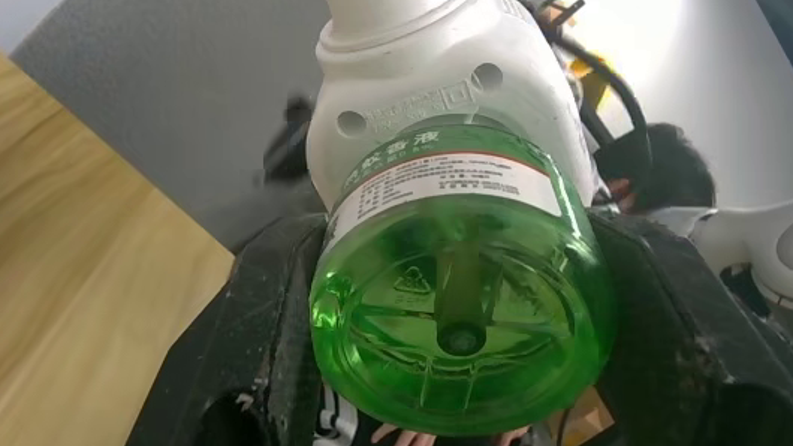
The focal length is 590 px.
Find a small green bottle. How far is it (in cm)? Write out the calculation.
Pixel: (464, 312)
Opposite edges: (314, 279), (608, 279)
Span in pixels = 608 - 314 = 294 px
Physical span: about 3.8 cm
Distance = focal length * physical span / span in pixels = 590 * 3.8 / 294 = 7.6 cm
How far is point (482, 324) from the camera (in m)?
0.081
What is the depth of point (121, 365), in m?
0.374
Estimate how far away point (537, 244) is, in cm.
7.4
